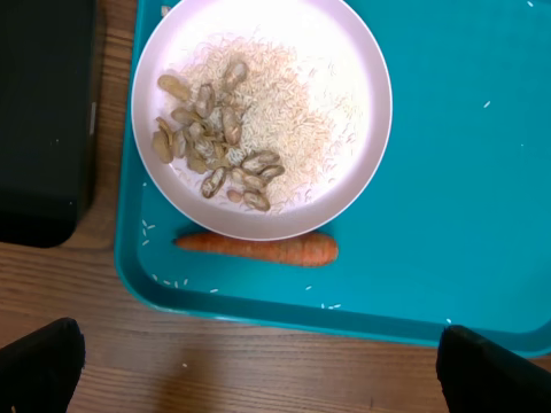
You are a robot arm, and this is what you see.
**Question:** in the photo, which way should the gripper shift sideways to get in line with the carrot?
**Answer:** right

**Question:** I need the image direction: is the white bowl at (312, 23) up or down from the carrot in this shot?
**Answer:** up

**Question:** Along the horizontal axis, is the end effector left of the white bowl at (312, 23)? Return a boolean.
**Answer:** true

